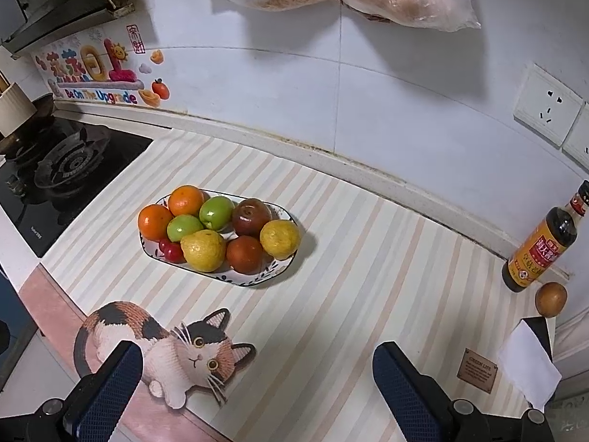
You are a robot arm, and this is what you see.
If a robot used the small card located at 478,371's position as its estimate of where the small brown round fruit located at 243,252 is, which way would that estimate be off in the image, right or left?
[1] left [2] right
2
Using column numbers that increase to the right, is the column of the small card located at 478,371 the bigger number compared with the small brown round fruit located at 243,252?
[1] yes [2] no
1
